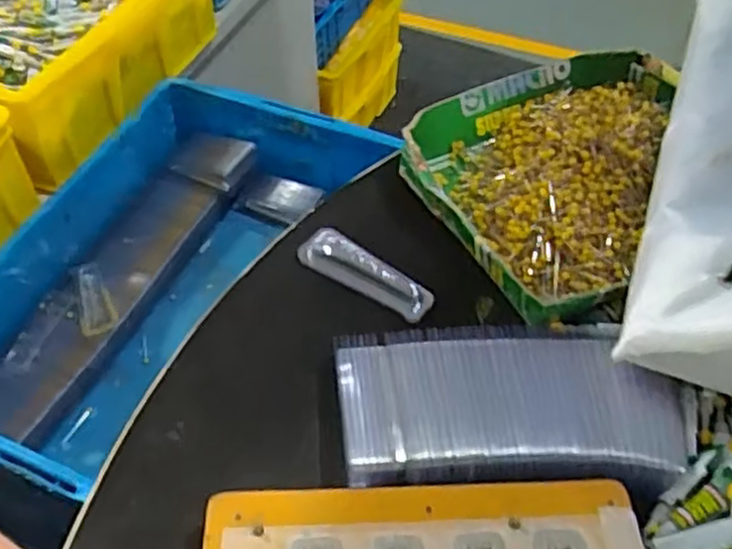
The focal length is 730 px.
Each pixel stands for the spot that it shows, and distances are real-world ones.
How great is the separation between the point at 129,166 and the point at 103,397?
298mm

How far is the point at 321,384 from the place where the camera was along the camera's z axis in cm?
48.7

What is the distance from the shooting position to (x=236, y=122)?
0.943m

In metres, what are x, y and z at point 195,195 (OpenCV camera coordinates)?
(-0.212, -0.098, 0.913)

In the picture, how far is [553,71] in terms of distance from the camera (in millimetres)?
653

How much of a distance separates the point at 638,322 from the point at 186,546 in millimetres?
292

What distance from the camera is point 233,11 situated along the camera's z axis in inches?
45.73

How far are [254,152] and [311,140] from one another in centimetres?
8.6

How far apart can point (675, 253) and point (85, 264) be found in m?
0.649

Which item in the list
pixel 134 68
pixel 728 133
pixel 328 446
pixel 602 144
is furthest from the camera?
pixel 134 68

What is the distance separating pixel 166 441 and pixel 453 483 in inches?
7.18

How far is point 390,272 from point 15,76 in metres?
0.556

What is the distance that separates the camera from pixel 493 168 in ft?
1.987

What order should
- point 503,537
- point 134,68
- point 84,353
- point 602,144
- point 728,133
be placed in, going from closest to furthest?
1. point 503,537
2. point 728,133
3. point 602,144
4. point 84,353
5. point 134,68

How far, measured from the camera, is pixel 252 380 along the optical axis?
19.16 inches

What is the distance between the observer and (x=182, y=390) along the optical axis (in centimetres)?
48.0

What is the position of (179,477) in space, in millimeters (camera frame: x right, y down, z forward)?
(-113, 123, 445)

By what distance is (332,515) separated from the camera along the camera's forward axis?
0.388 m

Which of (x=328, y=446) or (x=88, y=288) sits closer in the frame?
(x=328, y=446)

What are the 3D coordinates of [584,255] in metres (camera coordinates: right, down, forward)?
(0.158, -0.014, 0.530)

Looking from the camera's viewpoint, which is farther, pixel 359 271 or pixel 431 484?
pixel 359 271

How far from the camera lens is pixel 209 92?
0.941 meters

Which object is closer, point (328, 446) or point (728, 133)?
point (328, 446)
